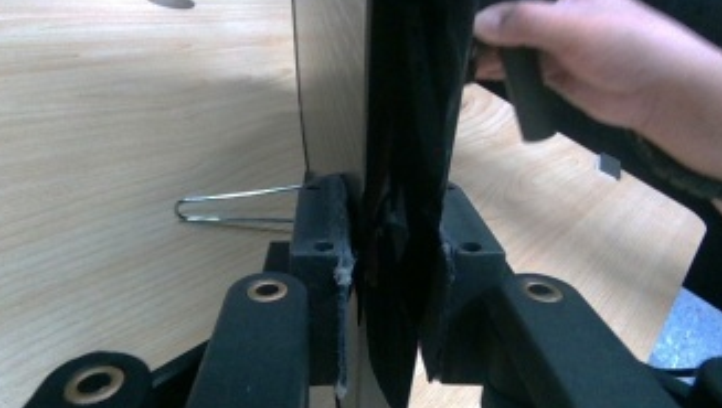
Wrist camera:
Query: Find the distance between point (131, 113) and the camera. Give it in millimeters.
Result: approx. 307 mm
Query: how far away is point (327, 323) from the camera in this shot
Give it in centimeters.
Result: approx. 8.1 cm
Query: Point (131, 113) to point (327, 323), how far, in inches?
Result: approx. 11.1 in
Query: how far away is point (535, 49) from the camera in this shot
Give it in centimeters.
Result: approx. 31.5 cm
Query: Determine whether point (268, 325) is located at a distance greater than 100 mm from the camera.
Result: nope
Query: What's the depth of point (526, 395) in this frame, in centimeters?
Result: approx. 6.8 cm
